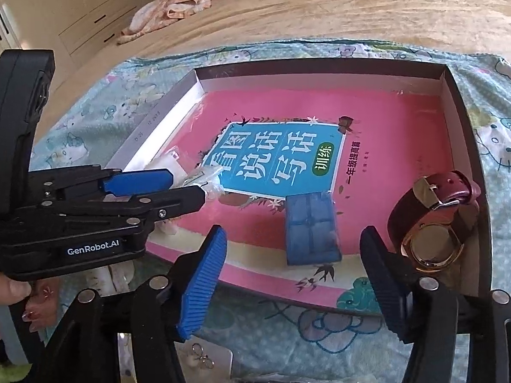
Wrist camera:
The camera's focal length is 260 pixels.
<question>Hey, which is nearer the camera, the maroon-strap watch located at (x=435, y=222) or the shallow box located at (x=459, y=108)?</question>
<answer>The maroon-strap watch.</answer>
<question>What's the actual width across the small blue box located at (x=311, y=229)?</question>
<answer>Approx. 0.029 m.</answer>
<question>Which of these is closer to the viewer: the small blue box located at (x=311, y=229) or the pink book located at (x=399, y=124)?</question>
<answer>The small blue box.</answer>
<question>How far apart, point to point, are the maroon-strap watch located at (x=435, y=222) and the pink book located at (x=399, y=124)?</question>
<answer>Approx. 0.103 m.</answer>
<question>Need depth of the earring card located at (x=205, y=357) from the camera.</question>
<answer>Approx. 0.118 m.</answer>
